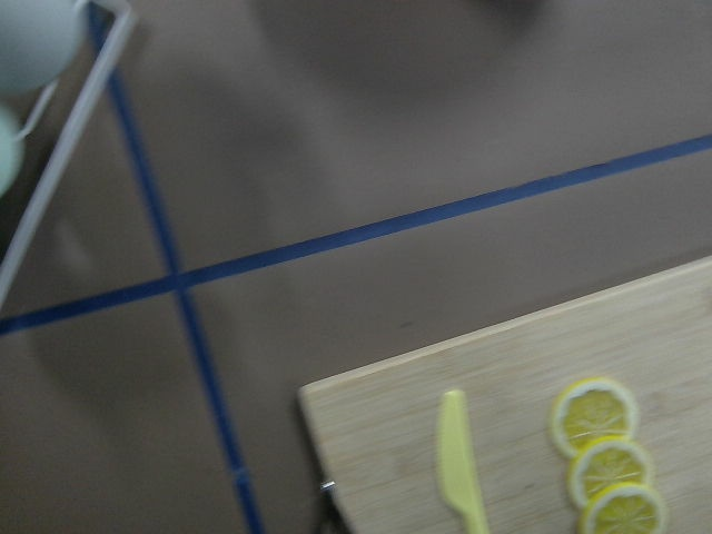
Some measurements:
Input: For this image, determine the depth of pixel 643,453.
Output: Approx. 34.6 centimetres
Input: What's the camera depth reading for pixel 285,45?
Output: Approx. 33.5 centimetres
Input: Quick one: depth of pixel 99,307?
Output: Approx. 32.7 centimetres
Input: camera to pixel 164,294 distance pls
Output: Approx. 33.1 centimetres
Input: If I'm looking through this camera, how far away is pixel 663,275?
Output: Approx. 35.6 centimetres
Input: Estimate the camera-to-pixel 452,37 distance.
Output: Approx. 34.6 centimetres
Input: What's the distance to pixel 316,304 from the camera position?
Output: Approx. 34.0 centimetres
